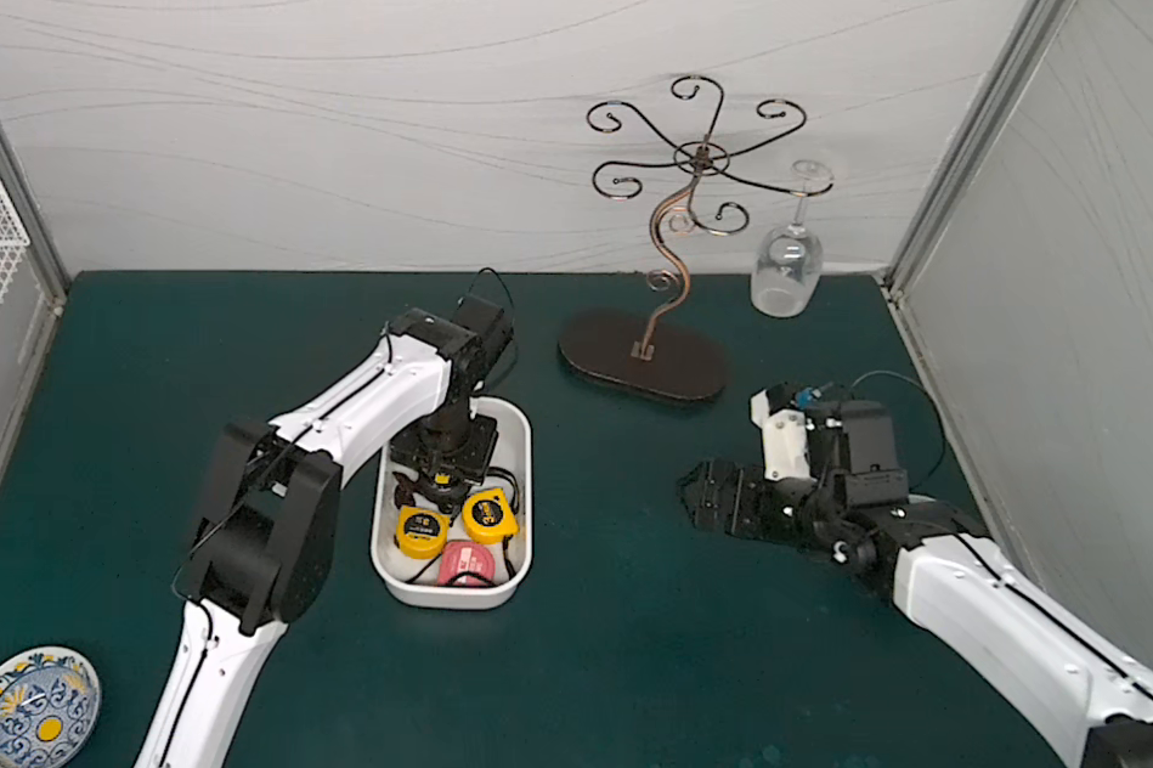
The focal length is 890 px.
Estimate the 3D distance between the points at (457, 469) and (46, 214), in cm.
66.6
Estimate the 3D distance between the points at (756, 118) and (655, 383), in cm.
34.1
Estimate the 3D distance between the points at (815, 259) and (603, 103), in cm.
27.8
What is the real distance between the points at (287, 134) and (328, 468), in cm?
60.2
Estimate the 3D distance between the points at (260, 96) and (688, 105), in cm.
49.4
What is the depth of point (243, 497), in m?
0.666
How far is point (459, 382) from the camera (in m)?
0.782
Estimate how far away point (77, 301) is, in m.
1.217
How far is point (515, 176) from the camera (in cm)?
115.6
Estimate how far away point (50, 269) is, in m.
1.205
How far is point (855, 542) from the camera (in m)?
0.638
